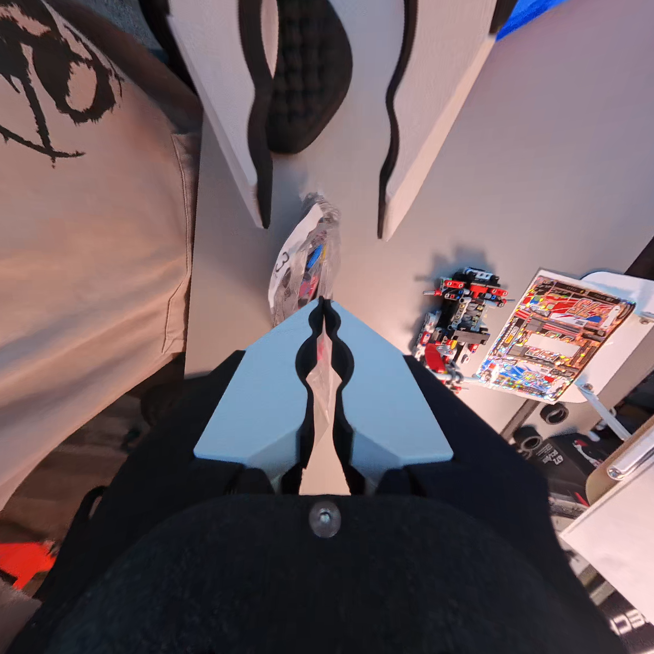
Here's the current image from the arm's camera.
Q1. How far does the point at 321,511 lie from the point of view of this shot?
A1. Roughly 5.2 cm from the viewpoint.

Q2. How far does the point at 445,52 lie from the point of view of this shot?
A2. Roughly 7.0 cm from the viewpoint.

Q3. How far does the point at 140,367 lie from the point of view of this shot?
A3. Roughly 32.9 cm from the viewpoint.

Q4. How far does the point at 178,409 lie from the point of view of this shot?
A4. Roughly 7.5 cm from the viewpoint.

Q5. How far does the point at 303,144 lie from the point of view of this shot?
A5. Roughly 28.8 cm from the viewpoint.

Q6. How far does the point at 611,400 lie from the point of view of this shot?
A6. Roughly 50.6 cm from the viewpoint.

